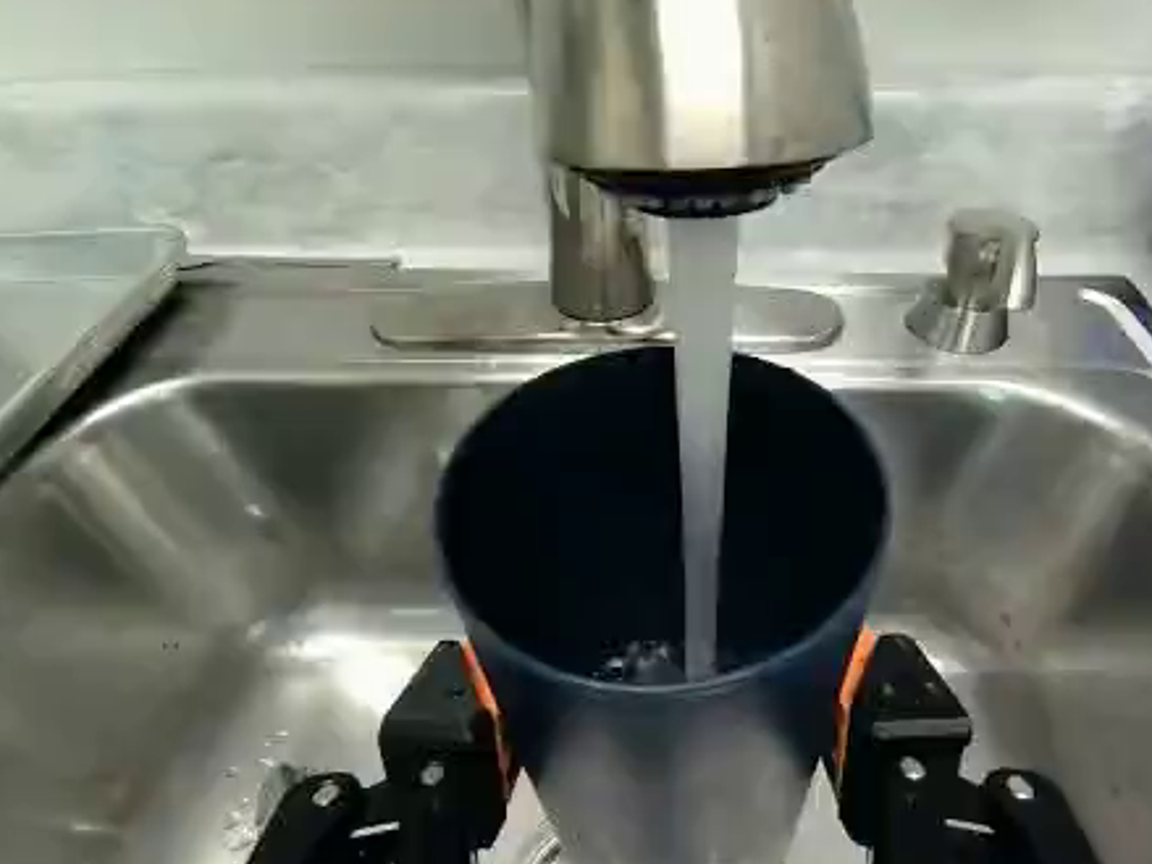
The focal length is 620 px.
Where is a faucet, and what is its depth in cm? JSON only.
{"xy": [699, 77], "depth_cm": 8.3}
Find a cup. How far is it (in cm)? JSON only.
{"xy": [552, 531], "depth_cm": 15.2}
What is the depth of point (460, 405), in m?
0.330
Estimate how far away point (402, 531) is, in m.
0.389
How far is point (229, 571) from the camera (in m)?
0.378
